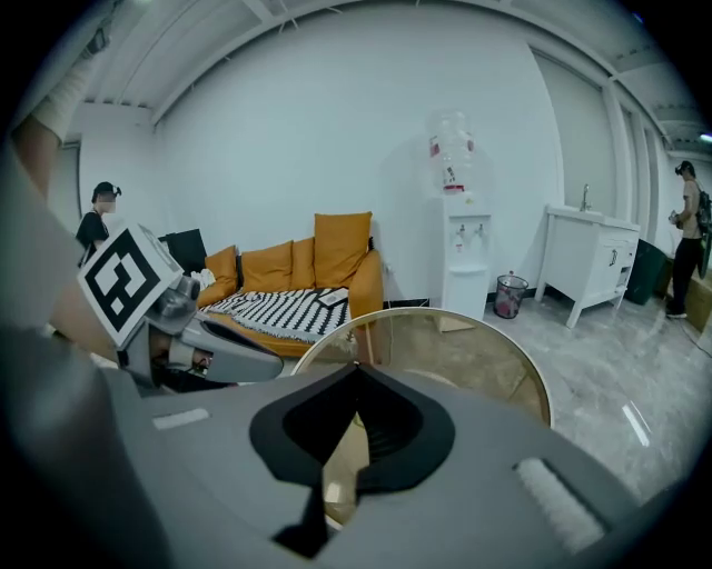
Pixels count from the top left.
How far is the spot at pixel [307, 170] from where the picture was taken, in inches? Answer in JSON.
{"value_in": 40.0}
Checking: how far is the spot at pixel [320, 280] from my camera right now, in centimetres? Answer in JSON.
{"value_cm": 105.3}
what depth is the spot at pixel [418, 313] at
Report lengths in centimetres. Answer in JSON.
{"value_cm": 56.8}
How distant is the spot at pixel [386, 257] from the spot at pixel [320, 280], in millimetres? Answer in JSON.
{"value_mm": 485}
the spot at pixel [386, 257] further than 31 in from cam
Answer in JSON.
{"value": true}
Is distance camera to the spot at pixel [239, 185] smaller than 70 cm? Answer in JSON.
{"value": false}
